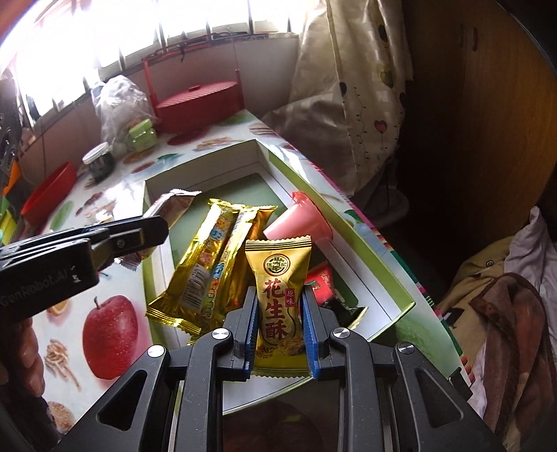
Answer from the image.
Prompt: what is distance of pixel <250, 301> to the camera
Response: About 10.2 centimeters

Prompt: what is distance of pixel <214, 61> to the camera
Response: About 46.9 centimeters

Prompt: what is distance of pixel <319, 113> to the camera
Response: About 52.8 centimeters

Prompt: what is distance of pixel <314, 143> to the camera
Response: About 57.0 centimeters

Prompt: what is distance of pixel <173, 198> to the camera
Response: About 13.4 centimeters

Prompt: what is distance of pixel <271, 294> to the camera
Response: About 10.7 centimeters

